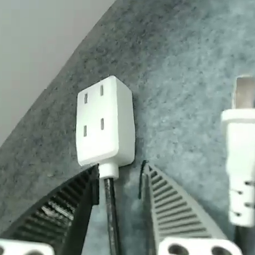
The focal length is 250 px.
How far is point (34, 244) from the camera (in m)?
0.07
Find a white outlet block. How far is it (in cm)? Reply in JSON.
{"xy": [103, 122], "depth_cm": 13.2}
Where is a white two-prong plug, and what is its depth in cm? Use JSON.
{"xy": [243, 161], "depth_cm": 8.5}
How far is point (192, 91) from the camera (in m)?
0.13
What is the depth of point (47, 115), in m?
0.21
